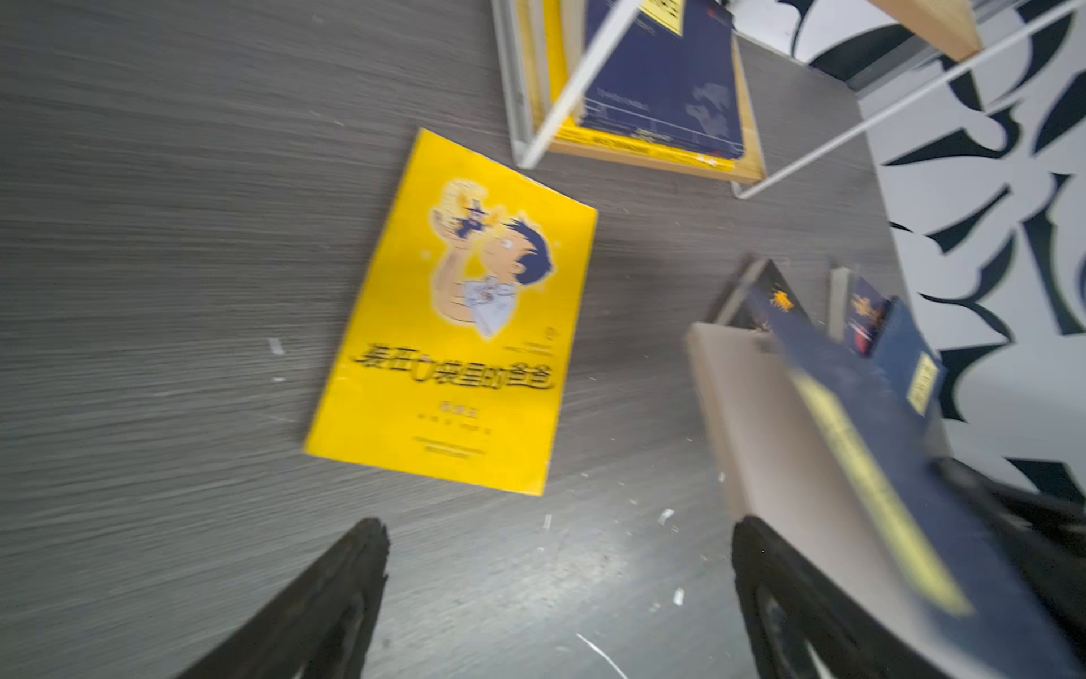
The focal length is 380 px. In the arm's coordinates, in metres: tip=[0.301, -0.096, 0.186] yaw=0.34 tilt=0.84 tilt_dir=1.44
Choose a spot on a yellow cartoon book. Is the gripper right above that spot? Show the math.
Yellow cartoon book: pixel (443, 392)
Going straight down, the gripper lands at: (435, 479)
Offset right in the image ≈ 0.002 m
Offset up in the image ≈ 0.049 m
Image right, in the arm's axes = (cos(yaw), sin(yaw)) = (cos(0.34), sin(0.34)) = (0.943, 0.333)
Image up, in the arm's axes = (-sin(yaw), cos(yaw)) = (-0.333, 0.943)
Move = offset right × image right + offset up × image up = 0.002 × (0.943, 0.333) + 0.049 × (-0.333, 0.943) = (-0.014, 0.047) m
New position = tip + move = (0.301, -0.096) + (-0.014, 0.047) = (0.287, -0.049) m
Distance to move = √((-0.014)² + 0.047²) = 0.049 m
Lined up (within 0.02 m)? 0.049 ≥ 0.02, so no
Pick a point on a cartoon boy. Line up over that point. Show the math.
Cartoon boy: pixel (515, 253)
Going straight down, the gripper lands at: (435, 479)
Offset right in the image ≈ 0.046 m
Offset up in the image ≈ 0.146 m
Image right, in the arm's axes = (cos(yaw), sin(yaw)) = (cos(0.34), sin(0.34)) = (0.943, 0.333)
Image up, in the arm's axes = (-sin(yaw), cos(yaw)) = (-0.333, 0.943)
Move = offset right × image right + offset up × image up = 0.046 × (0.943, 0.333) + 0.146 × (-0.333, 0.943) = (-0.005, 0.153) m
New position = tip + move = (0.301, -0.096) + (-0.005, 0.153) = (0.296, 0.057) m
Distance to move = √((-0.005)² + 0.153²) = 0.153 m
Already lined up (within 0.02 m)? 0.153 ≥ 0.02, so no
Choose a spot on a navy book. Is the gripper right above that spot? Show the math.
Navy book: pixel (662, 93)
Going straight down, the gripper lands at: (435, 479)
Offset right in the image ≈ 0.152 m
Offset up in the image ≈ 0.278 m
Image right, in the arm's axes = (cos(yaw), sin(yaw)) = (cos(0.34), sin(0.34)) = (0.943, 0.333)
Image up, in the arm's axes = (-sin(yaw), cos(yaw)) = (-0.333, 0.943)
Move = offset right × image right + offset up × image up = 0.152 × (0.943, 0.333) + 0.278 × (-0.333, 0.943) = (0.051, 0.313) m
New position = tip + move = (0.301, -0.096) + (0.051, 0.313) = (0.352, 0.217) m
Distance to move = √(0.051² + 0.313²) = 0.317 m
Lined up (within 0.02 m)? 0.317 ≥ 0.02, so no
